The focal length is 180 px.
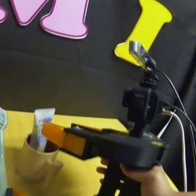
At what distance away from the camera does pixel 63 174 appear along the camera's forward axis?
16.34 inches

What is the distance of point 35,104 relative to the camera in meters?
0.576

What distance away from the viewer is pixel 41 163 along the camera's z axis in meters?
0.313

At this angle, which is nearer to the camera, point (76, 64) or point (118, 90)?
point (76, 64)

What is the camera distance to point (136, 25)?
2.038ft

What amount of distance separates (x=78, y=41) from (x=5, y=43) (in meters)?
0.217

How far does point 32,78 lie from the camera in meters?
0.517

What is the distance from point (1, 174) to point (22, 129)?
0.418 metres

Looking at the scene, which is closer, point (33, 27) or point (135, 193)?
point (135, 193)

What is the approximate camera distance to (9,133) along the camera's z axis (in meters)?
0.459

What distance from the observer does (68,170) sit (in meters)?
0.438

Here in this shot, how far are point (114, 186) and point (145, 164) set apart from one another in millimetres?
71

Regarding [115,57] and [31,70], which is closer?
[31,70]

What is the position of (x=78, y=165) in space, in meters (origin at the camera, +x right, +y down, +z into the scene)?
(-0.039, 0.205, 0.473)

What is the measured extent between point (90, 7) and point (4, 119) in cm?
47.9

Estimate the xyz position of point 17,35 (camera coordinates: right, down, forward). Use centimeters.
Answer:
(-19.4, -19.4, 42.5)

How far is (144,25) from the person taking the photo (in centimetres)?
63.5
